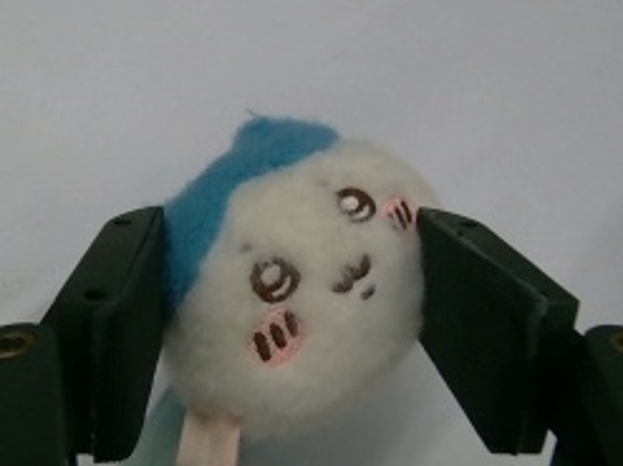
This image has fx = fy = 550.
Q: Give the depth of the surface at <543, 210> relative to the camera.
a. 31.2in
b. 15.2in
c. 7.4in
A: c.
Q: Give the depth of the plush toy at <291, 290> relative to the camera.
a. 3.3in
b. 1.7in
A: a.
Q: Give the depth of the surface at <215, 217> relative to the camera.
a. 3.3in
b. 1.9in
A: a.
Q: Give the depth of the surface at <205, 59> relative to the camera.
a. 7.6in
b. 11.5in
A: a.
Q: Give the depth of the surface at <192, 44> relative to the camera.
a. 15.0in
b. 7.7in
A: b.
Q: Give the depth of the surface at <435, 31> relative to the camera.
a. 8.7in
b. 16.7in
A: a.
